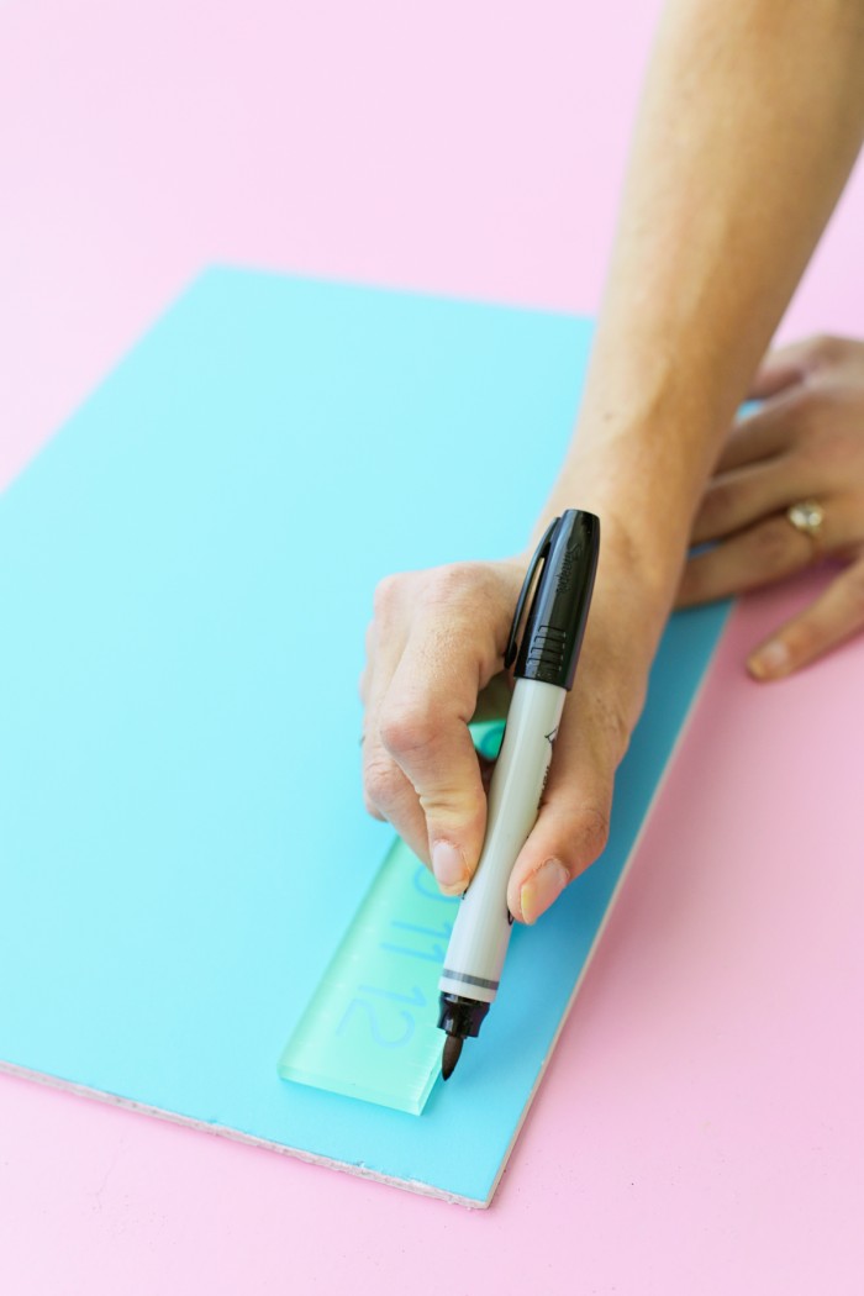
(1) Tell me if the black permanent marker is wider than 0.025 m.
Solution: no
(2) Give the true size of the white marker barrel along its longest axis. Give it in m.
Solution: 0.075 m
(3) What's the overall length of the black permanent marker? Give it in m.
Solution: 0.135 m
(4) If I'm looking through this camera, how far away is the black permanent marker? Give it in m.
Solution: 0.505 m
(5) What distance separates the mint green ruler at pixel (384, 986) from the white marker barrel at pixel (504, 839)? Give it in m.
Solution: 0.053 m
